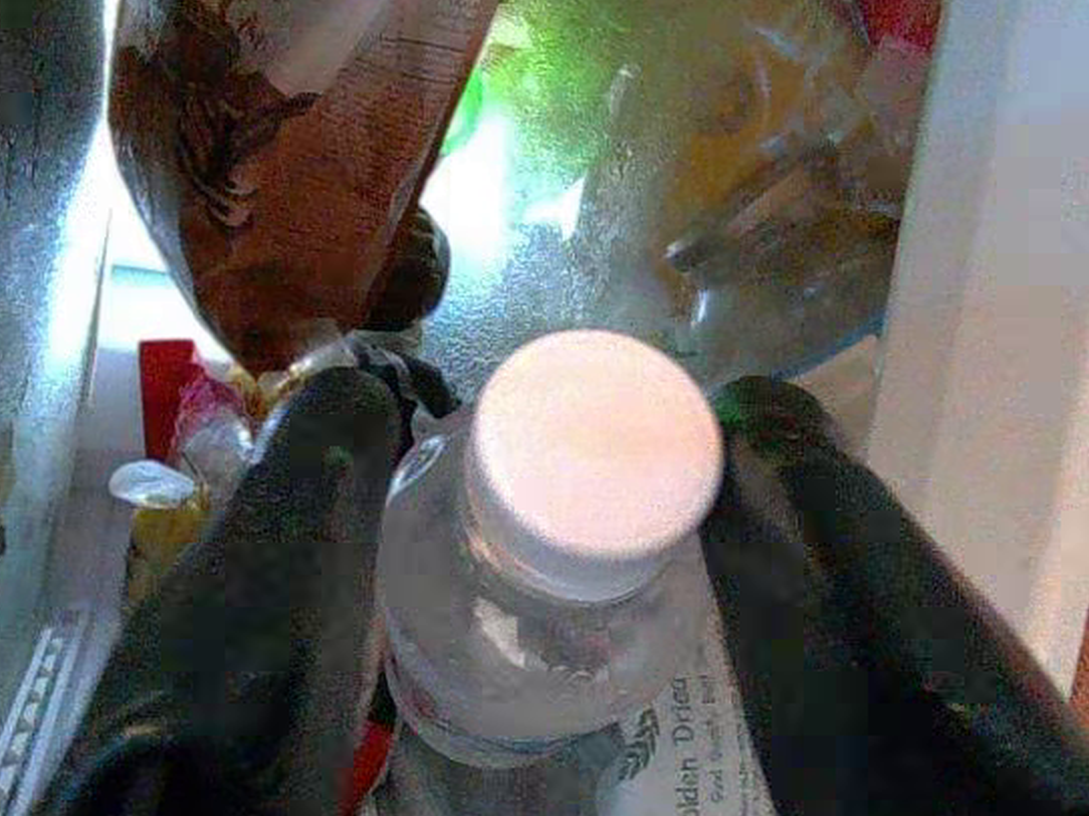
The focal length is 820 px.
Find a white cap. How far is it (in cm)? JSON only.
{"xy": [595, 447], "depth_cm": 8.8}
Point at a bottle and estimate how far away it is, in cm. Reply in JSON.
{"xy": [537, 547], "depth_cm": 8.6}
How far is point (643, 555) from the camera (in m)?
0.085
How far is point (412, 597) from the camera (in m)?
0.122
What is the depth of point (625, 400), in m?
0.091
